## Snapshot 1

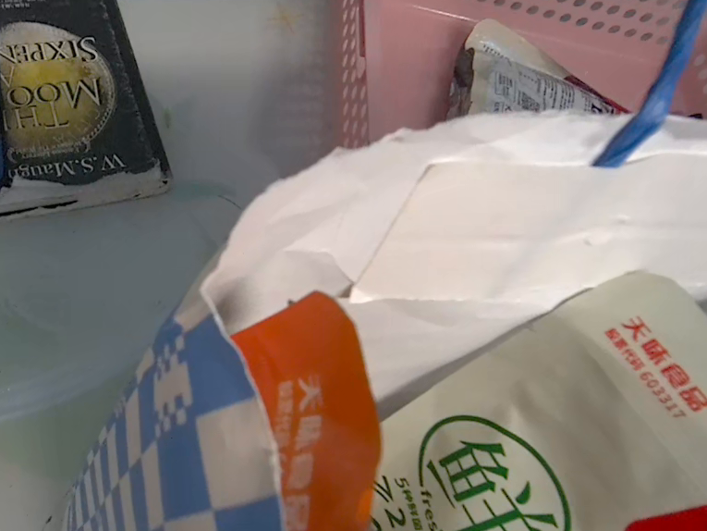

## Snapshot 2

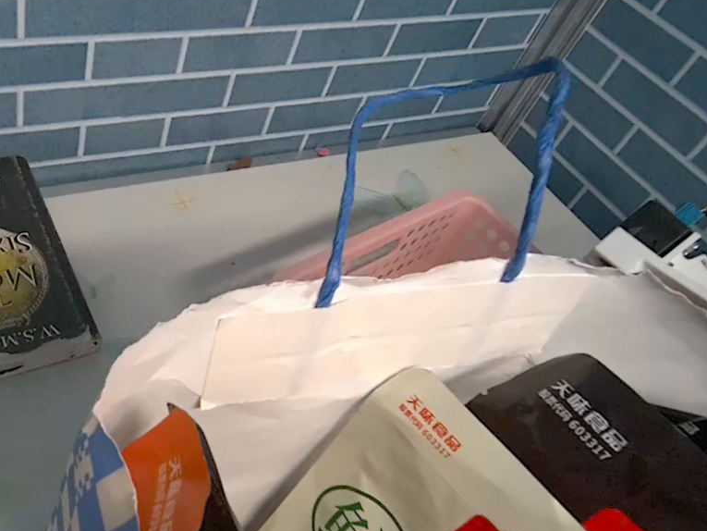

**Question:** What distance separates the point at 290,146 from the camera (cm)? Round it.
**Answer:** 75 centimeters

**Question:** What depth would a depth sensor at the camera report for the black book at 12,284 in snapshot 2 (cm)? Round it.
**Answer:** 44 centimeters

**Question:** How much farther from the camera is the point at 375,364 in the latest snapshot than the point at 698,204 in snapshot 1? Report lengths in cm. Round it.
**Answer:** 9 centimeters

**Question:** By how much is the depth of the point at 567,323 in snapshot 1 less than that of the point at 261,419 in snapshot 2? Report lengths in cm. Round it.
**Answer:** 4 centimeters

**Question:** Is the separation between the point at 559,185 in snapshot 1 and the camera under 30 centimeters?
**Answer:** yep

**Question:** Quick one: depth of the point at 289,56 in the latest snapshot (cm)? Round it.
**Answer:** 65 centimeters

